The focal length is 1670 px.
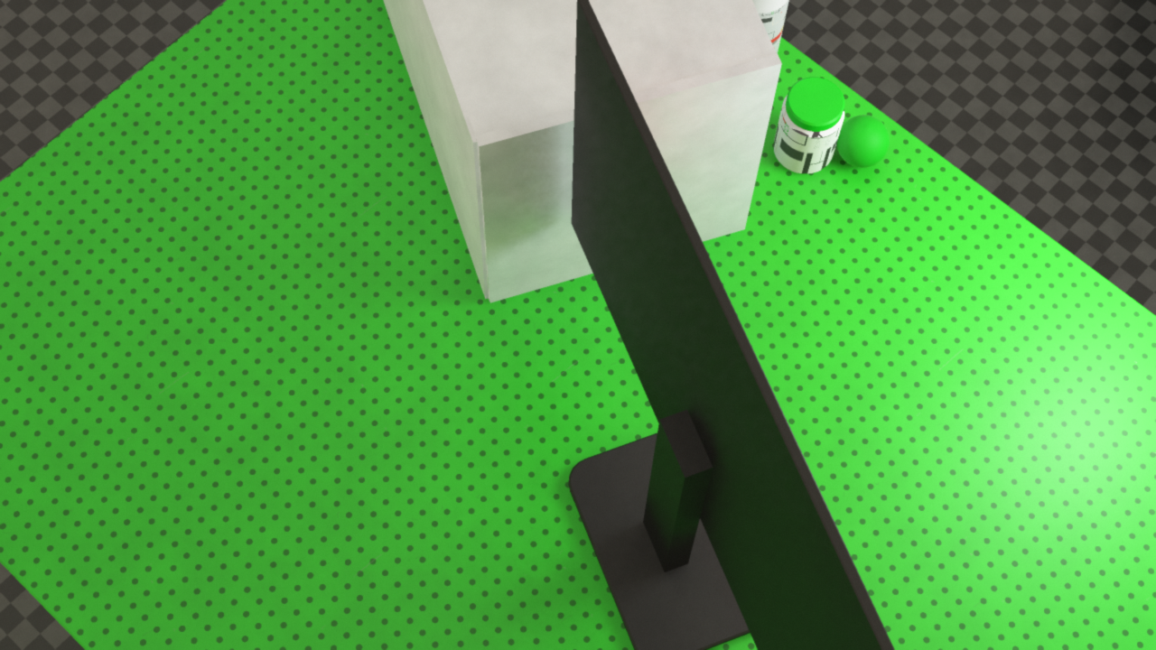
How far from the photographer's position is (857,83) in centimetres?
285.3

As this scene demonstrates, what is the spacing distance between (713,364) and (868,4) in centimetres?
180.3

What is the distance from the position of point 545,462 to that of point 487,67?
1.349ft

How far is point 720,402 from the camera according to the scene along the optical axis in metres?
1.286

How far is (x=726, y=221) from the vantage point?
176.0 cm

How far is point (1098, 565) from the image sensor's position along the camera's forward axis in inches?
64.55

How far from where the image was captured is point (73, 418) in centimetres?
168.8

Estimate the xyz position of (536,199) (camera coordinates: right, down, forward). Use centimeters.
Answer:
(-4.0, -11.9, 158.3)

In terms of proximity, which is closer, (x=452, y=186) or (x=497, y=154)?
(x=497, y=154)

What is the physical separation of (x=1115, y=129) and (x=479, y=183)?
164.1 cm

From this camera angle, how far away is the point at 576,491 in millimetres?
1653

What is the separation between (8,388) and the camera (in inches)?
66.95

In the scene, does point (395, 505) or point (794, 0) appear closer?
point (395, 505)

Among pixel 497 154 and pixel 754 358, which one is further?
pixel 497 154

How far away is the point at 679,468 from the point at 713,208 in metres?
0.420

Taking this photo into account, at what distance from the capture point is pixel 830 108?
5.706ft

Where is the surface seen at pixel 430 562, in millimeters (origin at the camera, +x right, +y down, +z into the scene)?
(-144, 232, 1630)

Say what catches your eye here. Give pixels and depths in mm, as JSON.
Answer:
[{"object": "jar", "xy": [809, 125], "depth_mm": 1732}, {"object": "monitor", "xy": [711, 428], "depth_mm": 1345}]
